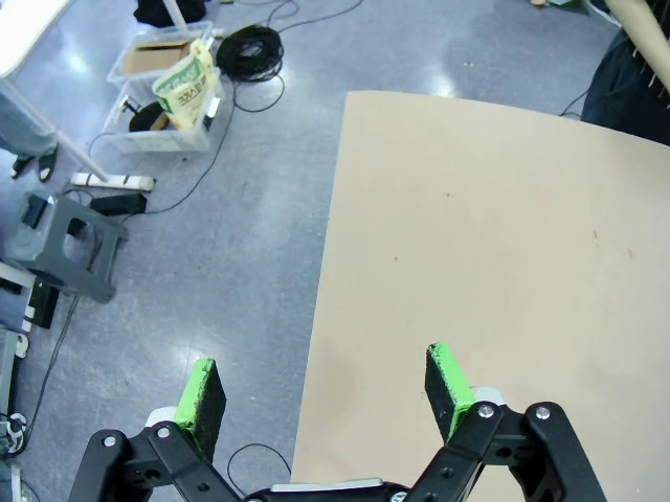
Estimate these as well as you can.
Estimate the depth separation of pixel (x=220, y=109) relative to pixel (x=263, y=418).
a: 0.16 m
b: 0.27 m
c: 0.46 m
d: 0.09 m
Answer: c
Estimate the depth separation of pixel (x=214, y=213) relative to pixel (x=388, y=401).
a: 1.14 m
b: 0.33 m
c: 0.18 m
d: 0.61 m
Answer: a
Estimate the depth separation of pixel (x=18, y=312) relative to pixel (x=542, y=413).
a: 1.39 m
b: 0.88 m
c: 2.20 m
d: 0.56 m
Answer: a
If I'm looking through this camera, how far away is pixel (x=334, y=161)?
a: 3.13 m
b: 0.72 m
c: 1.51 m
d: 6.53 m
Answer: c
